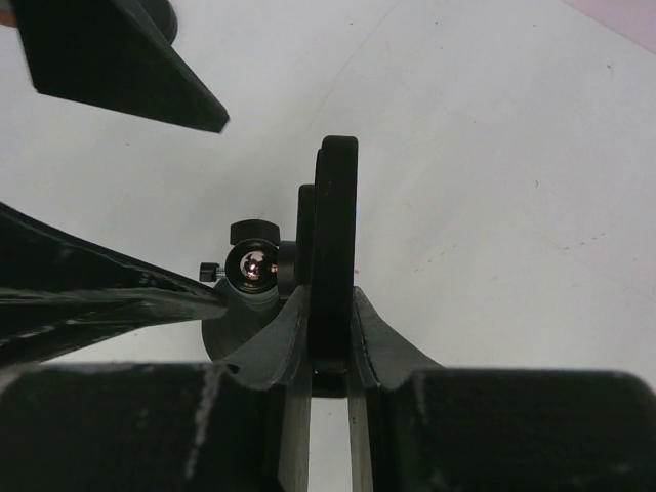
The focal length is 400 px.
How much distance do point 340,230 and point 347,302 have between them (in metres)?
0.021

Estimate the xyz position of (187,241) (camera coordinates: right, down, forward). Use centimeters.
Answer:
(-13.3, -0.7, 36.6)

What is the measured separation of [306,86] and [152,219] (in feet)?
0.698

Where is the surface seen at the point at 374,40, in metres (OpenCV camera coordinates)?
(0.048, -0.241, 0.460)

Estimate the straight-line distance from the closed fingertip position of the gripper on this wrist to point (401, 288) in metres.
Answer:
0.231

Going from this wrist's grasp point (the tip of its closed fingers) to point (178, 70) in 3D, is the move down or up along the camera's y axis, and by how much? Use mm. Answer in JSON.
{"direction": "up", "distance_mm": 89}

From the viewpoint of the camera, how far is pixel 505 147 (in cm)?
43.0

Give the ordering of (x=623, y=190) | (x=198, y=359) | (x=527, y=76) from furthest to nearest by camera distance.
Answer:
(x=527, y=76), (x=623, y=190), (x=198, y=359)

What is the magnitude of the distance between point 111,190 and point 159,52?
0.868 feet

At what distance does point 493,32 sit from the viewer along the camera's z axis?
480 millimetres

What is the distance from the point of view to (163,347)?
0.336 m

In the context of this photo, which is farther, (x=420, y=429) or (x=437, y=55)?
(x=437, y=55)

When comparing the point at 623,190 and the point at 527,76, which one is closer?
the point at 623,190

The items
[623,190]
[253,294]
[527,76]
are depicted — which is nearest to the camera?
[253,294]

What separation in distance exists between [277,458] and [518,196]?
411mm

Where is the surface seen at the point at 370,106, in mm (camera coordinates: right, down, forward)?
(41, -154, 431)

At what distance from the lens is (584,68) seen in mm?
475

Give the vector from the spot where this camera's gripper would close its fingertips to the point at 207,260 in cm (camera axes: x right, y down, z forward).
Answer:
(-11.2, -0.6, 21.3)

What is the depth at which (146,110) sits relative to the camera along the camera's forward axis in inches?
6.91

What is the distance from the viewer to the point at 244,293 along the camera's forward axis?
184mm

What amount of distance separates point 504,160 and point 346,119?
0.569 ft

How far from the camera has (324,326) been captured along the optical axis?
0.355 ft

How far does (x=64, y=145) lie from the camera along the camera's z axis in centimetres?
38.5

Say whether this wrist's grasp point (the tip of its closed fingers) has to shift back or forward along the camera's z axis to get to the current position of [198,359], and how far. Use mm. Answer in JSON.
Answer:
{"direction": "forward", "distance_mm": 188}

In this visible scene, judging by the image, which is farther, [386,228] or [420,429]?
[386,228]

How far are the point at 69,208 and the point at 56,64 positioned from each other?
0.841ft

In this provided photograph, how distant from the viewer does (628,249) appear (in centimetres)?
40.4
